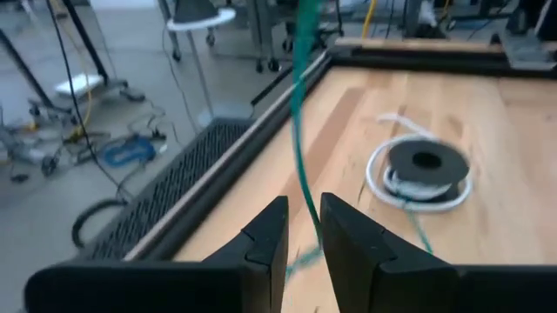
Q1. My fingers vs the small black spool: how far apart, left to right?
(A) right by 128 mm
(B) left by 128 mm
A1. A

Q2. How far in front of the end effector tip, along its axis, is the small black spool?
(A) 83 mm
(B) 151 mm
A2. B

